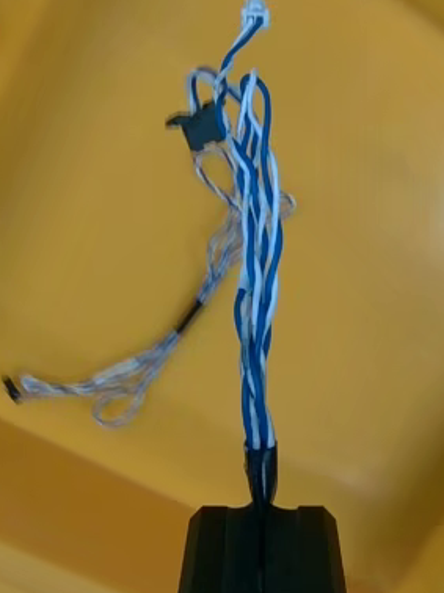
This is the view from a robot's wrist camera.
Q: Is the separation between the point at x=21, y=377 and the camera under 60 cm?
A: yep
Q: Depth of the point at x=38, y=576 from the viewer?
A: 26.9 cm
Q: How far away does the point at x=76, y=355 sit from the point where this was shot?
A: 30.5 cm
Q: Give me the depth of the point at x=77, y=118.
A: 26.8 cm
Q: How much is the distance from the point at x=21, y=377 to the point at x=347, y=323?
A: 15.8 cm
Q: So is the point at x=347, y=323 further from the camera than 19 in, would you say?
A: nope
